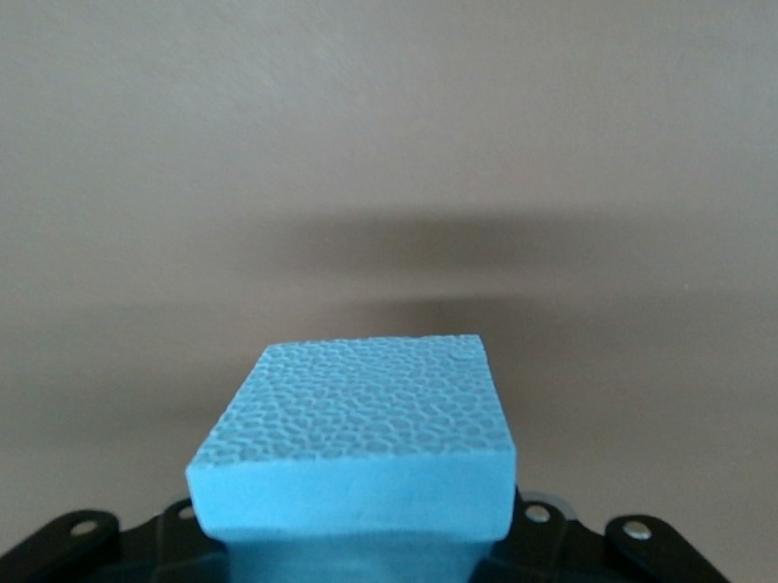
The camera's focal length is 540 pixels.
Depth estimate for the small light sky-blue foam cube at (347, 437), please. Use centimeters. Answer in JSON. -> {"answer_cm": 11}
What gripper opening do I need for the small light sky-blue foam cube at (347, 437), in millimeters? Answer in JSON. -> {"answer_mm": 61}
